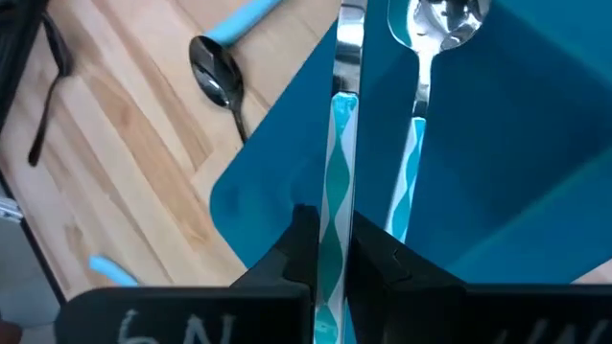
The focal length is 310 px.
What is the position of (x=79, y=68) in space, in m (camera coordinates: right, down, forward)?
(-0.241, -0.110, 0.327)

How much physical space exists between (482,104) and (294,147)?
104 millimetres

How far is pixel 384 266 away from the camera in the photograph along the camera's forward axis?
0.065 meters

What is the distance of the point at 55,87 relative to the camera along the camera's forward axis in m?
0.353

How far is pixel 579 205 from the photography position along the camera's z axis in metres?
0.146

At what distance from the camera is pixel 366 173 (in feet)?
0.636

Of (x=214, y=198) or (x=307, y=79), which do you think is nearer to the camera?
(x=307, y=79)

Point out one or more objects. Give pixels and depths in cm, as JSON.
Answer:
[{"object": "light blue handle", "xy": [341, 181], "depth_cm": 7.5}]

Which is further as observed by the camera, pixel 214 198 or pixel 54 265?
pixel 54 265

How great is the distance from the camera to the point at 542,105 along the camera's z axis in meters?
0.151

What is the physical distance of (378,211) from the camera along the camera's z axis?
0.192m

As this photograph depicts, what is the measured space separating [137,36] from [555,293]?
334 millimetres

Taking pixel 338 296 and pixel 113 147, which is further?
pixel 113 147

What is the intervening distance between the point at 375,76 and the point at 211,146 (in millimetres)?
140

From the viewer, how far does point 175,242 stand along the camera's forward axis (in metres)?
0.282

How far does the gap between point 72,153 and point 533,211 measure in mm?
426

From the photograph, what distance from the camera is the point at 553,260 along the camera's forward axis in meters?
0.154

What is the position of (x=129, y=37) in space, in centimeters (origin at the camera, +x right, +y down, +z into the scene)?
(-16.3, -12.4, 28.5)
